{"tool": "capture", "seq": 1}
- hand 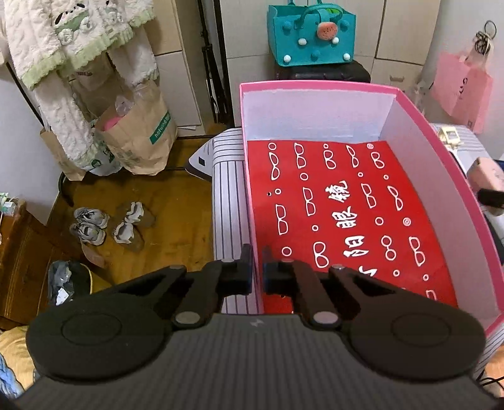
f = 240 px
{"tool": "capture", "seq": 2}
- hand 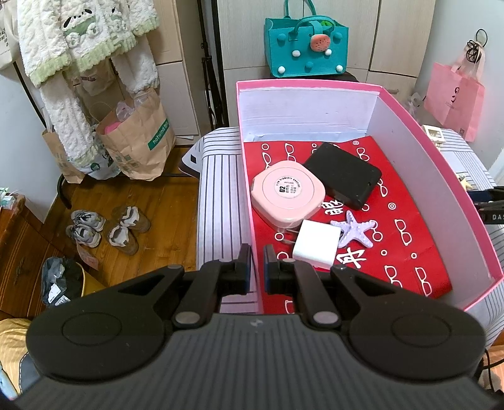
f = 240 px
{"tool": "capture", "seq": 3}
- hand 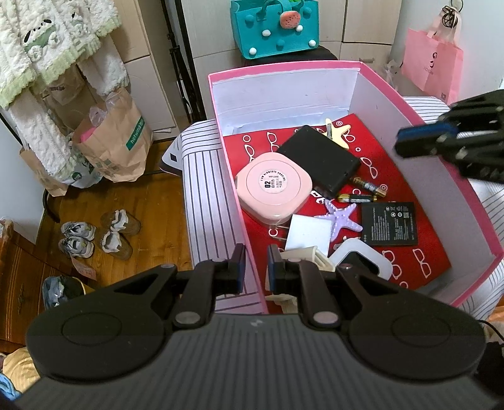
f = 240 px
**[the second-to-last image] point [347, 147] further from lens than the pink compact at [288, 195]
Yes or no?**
Yes.

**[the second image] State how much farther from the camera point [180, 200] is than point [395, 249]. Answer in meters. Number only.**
0.885

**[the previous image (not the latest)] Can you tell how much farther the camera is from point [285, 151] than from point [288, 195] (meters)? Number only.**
0.061

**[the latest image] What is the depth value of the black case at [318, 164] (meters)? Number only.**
0.257

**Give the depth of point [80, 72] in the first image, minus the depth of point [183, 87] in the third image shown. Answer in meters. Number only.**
-0.403

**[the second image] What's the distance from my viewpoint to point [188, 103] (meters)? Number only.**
1.117

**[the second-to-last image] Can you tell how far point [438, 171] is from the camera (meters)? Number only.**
0.196

